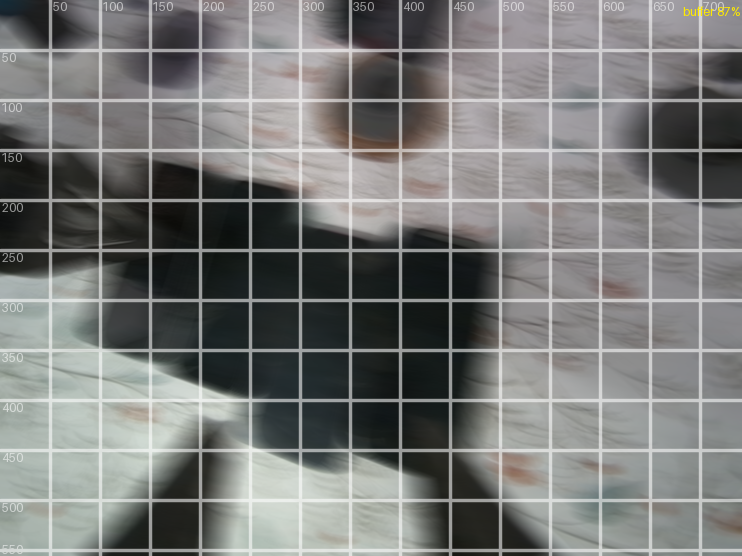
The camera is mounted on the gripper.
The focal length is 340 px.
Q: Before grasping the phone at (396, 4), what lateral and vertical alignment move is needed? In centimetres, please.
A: 4.4 cm right and 11.8 cm up should do it.
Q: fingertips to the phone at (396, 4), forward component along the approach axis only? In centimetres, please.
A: It's 16.3 cm.
